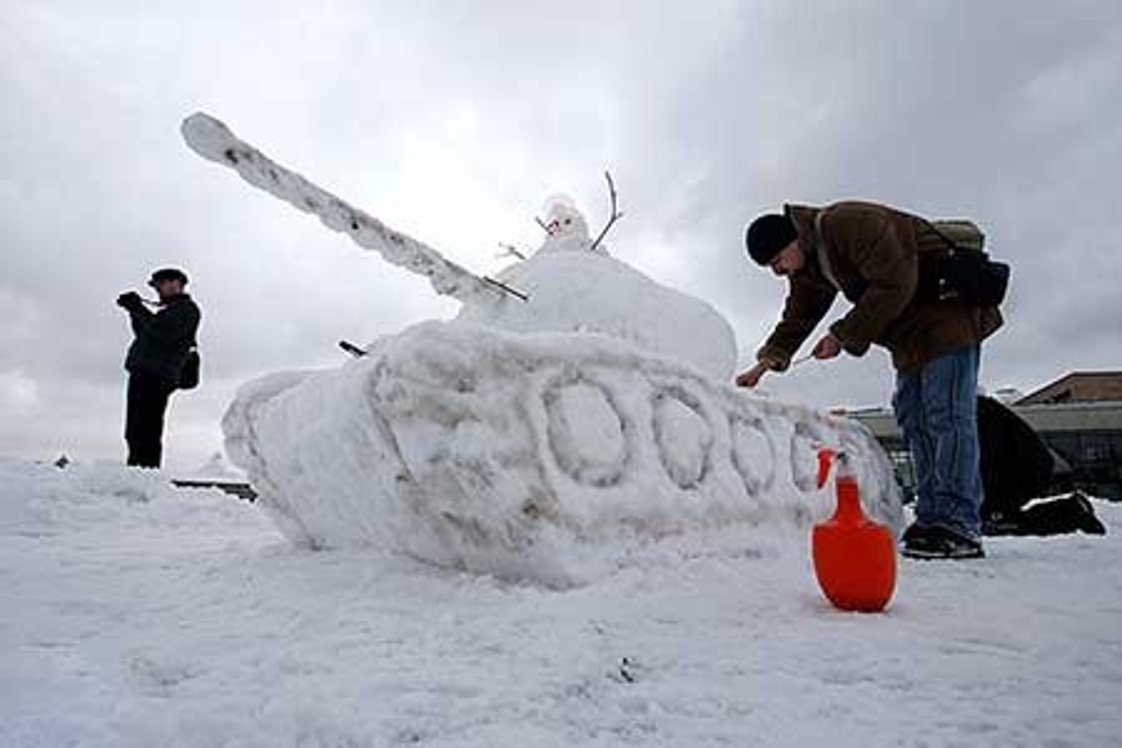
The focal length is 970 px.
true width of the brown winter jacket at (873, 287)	0.55 meters
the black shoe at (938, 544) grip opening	0.11 meters
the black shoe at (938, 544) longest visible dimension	0.29 meters
